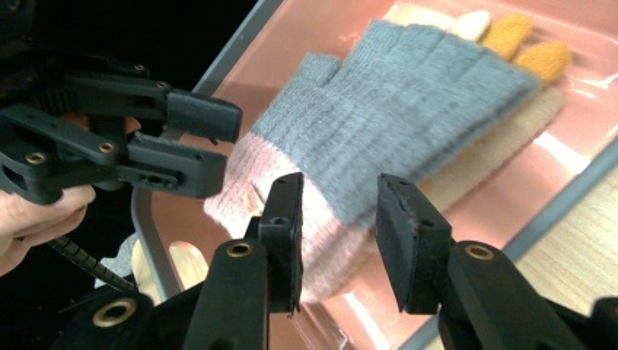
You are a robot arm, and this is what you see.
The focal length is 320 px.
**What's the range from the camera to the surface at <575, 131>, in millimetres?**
roughly 162 millimetres

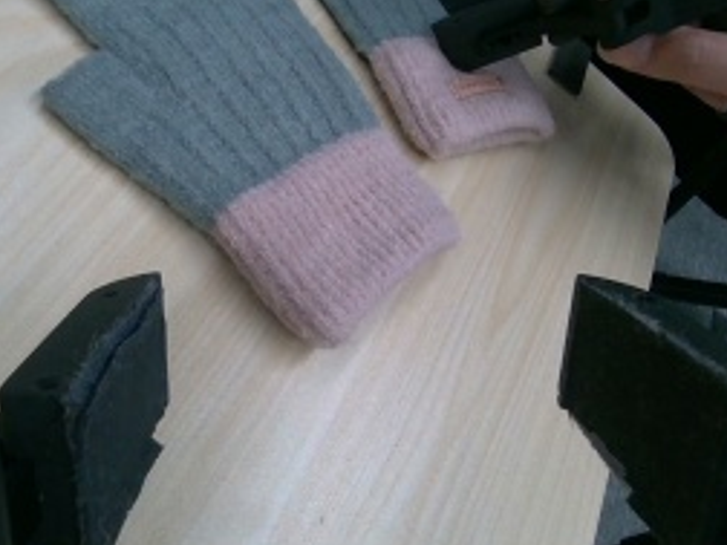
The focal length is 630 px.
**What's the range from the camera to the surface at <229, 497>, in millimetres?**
roughly 164 millimetres

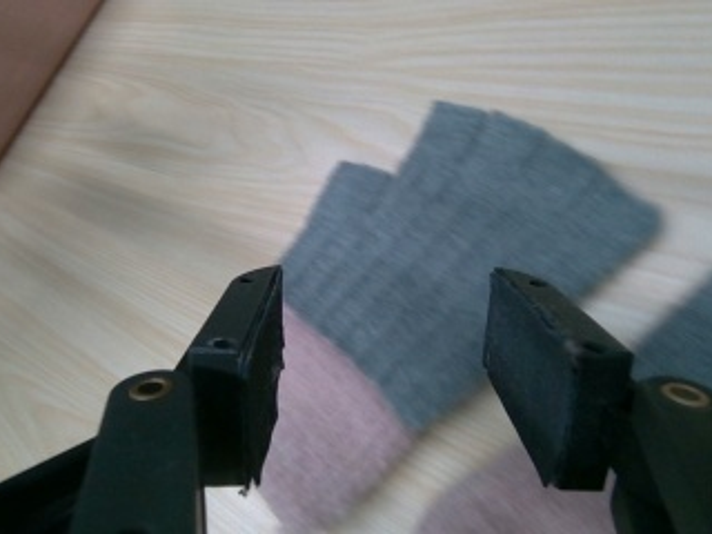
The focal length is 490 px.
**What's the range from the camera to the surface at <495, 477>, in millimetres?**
roughly 133 millimetres

